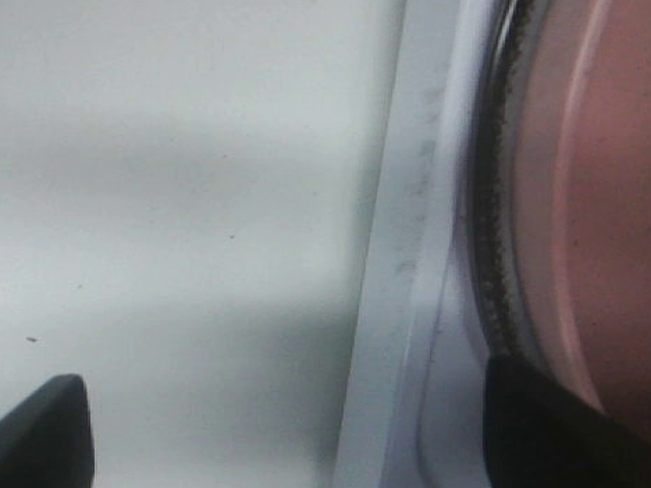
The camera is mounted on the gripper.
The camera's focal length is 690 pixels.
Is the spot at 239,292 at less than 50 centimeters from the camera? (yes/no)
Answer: yes
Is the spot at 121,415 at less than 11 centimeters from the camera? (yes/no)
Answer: no
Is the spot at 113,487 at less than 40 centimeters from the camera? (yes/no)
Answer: yes
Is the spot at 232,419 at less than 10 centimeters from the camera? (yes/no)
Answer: no
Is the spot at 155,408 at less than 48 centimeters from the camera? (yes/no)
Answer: yes
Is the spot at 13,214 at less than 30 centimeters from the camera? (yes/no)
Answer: yes
